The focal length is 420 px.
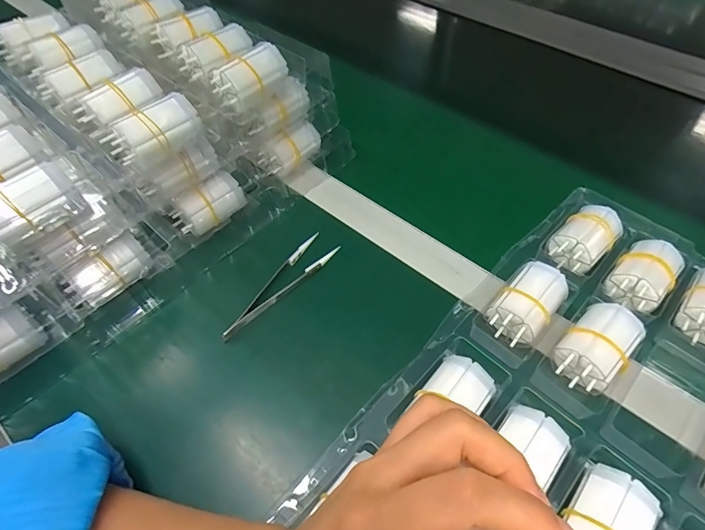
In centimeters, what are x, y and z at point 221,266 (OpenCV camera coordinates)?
(-12.0, 0.1, 38.1)

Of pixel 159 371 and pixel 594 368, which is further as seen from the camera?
pixel 159 371

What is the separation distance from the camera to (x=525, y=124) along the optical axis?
1.216 meters

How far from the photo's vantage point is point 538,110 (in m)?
1.200

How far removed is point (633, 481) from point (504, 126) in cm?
113.8

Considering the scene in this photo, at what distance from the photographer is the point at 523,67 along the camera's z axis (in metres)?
1.143

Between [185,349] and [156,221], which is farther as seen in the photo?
[185,349]

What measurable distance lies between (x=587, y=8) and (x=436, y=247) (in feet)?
4.381

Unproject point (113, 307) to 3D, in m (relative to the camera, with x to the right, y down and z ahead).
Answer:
(-0.198, 0.036, 0.346)

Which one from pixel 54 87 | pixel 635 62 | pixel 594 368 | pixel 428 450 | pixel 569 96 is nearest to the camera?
pixel 428 450

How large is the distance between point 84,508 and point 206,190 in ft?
0.808

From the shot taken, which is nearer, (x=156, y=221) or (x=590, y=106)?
(x=156, y=221)

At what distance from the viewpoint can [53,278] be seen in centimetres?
32.2

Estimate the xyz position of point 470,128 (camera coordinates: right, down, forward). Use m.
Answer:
(0.347, -0.402, 1.235)

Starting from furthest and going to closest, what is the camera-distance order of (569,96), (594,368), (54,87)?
1. (569,96)
2. (54,87)
3. (594,368)

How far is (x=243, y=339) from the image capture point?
1.473 ft

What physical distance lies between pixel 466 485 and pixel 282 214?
0.313 metres

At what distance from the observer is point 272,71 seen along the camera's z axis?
35.7 cm

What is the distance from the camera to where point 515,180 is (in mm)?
1255

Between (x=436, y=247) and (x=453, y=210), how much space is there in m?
0.955

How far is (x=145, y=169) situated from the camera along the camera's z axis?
31.0 cm

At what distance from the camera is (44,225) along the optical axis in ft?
0.913

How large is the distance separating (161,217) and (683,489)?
42.4cm
